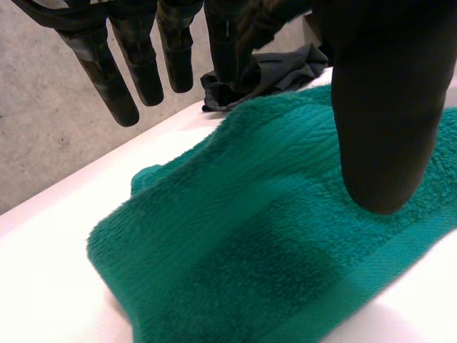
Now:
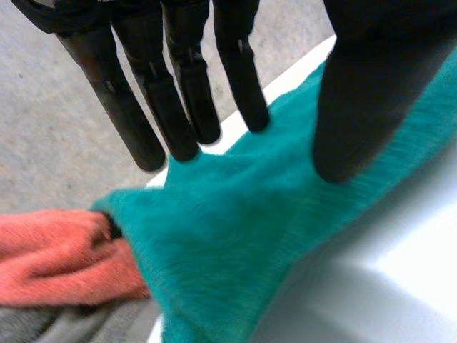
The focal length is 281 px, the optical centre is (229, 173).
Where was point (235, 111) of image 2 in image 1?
[85, 165]
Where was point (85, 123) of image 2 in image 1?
out of view
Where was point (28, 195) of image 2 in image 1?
out of view
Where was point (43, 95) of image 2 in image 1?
out of view
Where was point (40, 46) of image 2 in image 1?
out of view
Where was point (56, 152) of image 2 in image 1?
out of view
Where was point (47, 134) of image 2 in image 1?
out of view
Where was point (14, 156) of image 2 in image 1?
out of view
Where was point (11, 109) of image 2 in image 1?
out of view
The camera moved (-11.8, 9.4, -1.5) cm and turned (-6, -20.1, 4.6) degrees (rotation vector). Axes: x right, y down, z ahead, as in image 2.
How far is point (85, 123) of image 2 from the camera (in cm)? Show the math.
Match in image 1: out of view, so can't triangulate
Depth by eye ~ 59.3 cm
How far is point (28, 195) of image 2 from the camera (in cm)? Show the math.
Match in image 1: out of view, so can't triangulate
Depth by eye ~ 55.1 cm
